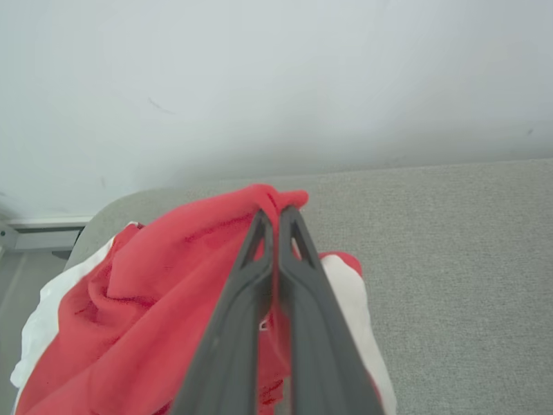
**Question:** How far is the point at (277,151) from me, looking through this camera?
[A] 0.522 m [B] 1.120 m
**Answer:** [A] 0.522 m

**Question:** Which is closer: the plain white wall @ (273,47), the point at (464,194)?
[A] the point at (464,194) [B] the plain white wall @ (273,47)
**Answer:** [A] the point at (464,194)

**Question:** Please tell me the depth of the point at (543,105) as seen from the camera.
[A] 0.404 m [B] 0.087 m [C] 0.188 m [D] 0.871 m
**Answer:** [A] 0.404 m

